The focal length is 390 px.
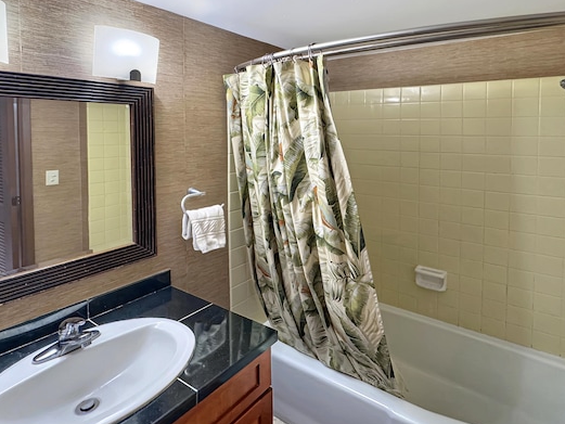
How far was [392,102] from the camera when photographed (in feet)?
7.62

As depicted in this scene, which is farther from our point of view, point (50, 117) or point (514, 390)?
point (514, 390)

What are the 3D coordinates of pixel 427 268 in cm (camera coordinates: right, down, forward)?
(89, 35, 229)

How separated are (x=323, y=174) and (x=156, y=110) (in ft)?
2.56

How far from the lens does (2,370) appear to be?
1204 millimetres

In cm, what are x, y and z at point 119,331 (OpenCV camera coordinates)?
(-58, 43, 140)

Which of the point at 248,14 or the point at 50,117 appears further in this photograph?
the point at 248,14

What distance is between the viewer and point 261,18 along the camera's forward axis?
184 cm

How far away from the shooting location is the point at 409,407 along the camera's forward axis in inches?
59.9

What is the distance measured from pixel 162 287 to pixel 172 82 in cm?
92

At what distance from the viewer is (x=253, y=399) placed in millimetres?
1301

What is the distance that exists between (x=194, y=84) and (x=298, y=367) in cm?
144

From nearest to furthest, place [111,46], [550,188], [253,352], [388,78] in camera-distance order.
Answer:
[253,352], [111,46], [550,188], [388,78]

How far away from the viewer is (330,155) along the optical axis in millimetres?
1596

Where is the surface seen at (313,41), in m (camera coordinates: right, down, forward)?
(0.19, -0.99, 2.28)

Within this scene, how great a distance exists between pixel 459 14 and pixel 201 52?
1202mm

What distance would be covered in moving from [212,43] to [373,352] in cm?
166

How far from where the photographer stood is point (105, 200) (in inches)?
62.5

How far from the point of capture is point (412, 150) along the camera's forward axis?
7.48ft

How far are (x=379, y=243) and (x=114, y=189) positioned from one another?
1619 millimetres

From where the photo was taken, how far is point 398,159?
2348 mm

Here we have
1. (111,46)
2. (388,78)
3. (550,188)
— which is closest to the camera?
(111,46)
